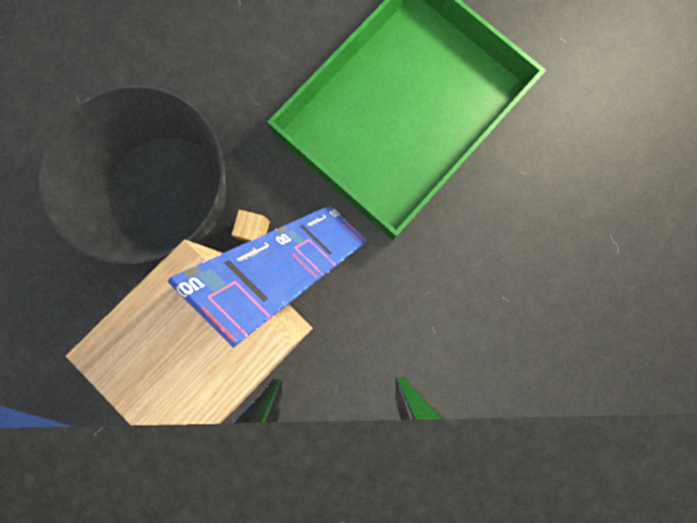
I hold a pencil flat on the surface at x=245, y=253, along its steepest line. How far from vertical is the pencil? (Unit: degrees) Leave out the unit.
35
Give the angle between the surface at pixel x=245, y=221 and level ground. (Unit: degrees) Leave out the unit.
0
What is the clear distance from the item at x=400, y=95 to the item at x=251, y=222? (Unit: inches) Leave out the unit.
2.9
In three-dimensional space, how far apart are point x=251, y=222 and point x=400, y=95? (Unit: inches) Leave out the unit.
8.6
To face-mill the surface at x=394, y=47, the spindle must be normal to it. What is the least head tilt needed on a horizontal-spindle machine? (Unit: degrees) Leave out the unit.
90
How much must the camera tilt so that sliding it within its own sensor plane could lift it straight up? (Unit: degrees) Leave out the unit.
84
